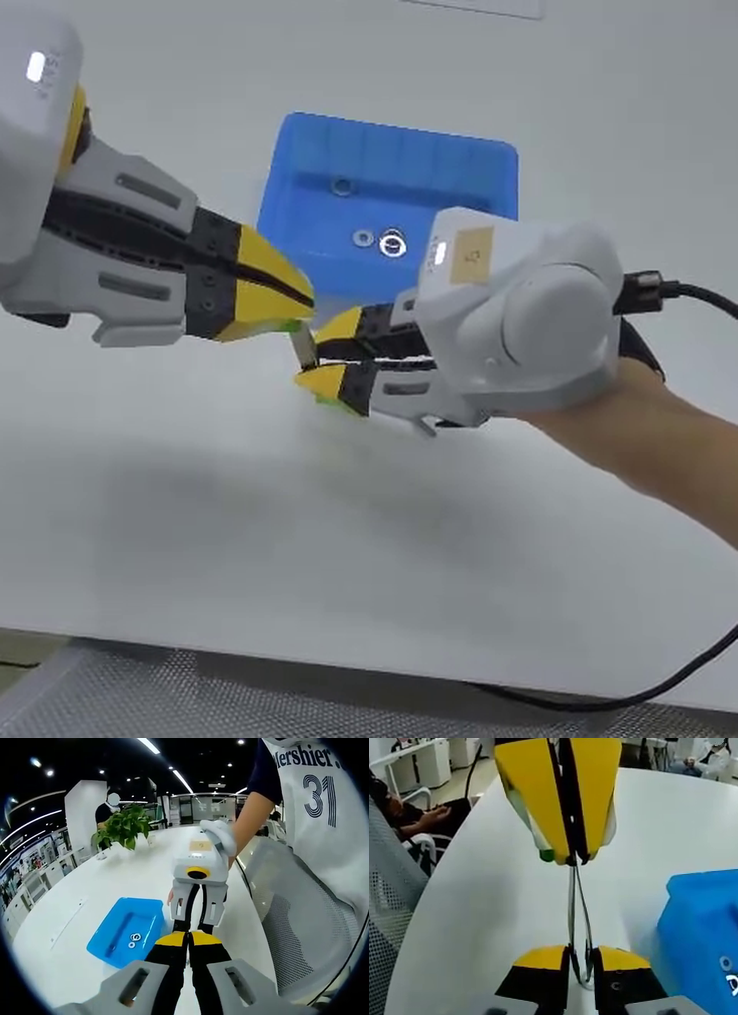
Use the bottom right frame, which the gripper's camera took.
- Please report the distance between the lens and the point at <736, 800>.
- Around 16.7 inches.
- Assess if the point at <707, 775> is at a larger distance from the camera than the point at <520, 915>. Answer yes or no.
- Yes.
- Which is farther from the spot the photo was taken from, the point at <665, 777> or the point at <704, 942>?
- The point at <665, 777>.
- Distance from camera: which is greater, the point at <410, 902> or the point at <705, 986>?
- The point at <410, 902>.
